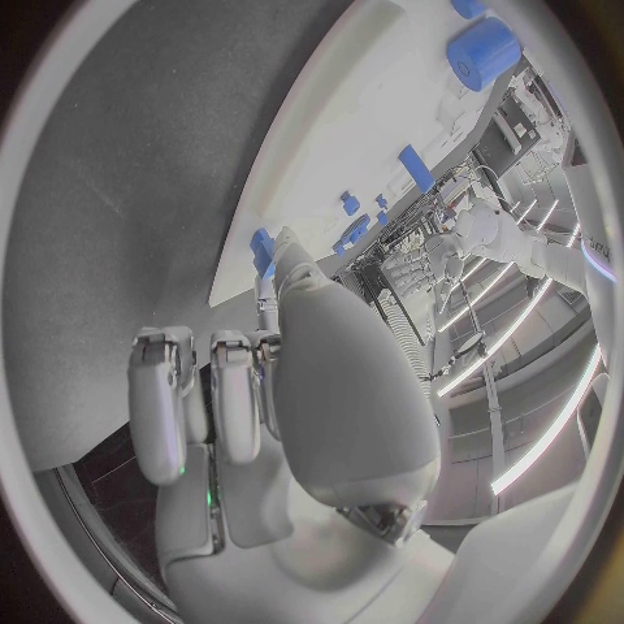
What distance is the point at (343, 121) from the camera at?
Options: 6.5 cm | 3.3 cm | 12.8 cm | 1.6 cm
6.5 cm

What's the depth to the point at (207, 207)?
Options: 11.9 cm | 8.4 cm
8.4 cm

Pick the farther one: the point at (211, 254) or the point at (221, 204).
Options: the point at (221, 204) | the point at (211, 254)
the point at (211, 254)

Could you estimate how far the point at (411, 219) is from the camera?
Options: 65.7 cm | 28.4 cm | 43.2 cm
65.7 cm

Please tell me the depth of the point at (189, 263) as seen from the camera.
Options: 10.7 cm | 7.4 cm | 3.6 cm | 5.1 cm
10.7 cm

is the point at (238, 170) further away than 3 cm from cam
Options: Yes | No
Yes

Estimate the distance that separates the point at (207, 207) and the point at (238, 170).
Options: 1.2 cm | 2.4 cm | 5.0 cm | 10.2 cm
2.4 cm

